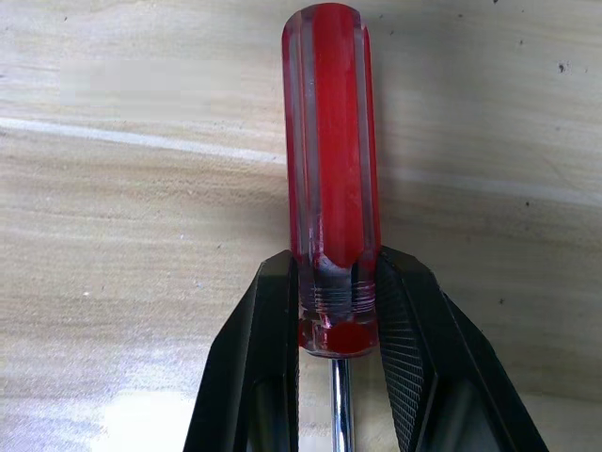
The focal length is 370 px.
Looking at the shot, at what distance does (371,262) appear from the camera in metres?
0.092

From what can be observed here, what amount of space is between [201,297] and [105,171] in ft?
0.161

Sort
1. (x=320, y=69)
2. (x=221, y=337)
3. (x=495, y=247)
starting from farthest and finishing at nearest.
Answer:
(x=495, y=247) > (x=320, y=69) > (x=221, y=337)

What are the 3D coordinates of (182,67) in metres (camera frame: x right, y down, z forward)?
(-0.037, -0.051, 0.118)

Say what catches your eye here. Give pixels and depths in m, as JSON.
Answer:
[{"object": "small red-handled screwdriver", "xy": [331, 142], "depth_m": 0.089}]

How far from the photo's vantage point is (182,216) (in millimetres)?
111

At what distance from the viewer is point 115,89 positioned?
117mm

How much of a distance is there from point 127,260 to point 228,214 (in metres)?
0.033

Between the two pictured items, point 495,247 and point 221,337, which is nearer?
point 221,337

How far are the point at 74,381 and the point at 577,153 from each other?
0.168 metres

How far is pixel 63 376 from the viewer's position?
10.6 cm

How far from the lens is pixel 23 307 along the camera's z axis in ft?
0.356

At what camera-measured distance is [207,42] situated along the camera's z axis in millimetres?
118

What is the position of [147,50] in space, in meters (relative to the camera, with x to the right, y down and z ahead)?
(-0.049, -0.057, 0.119)

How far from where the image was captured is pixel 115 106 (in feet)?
0.382

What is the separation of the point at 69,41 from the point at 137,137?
4.1cm

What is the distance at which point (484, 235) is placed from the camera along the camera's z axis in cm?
11.1
